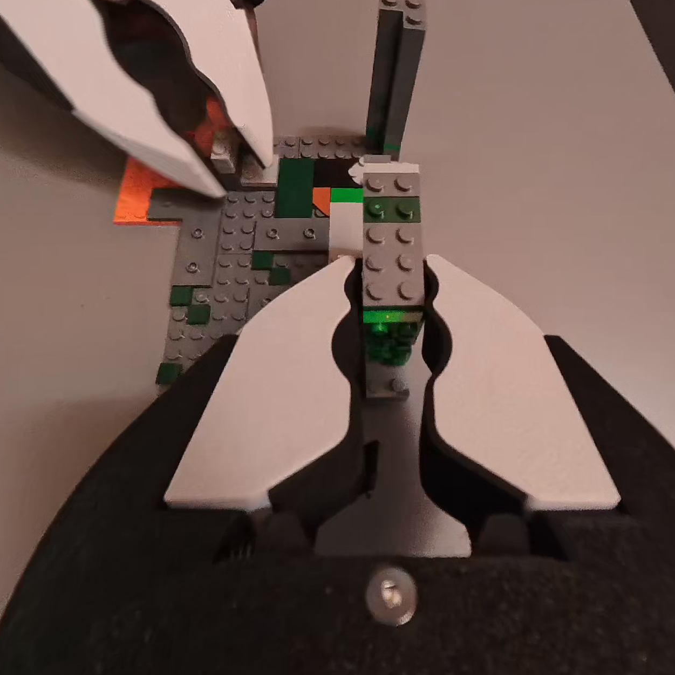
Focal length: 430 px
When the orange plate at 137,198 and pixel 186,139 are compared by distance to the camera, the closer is pixel 186,139.
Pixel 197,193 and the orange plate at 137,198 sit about 27 millimeters from each other.
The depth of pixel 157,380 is 185 millimeters.
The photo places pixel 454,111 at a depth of 209 millimeters.
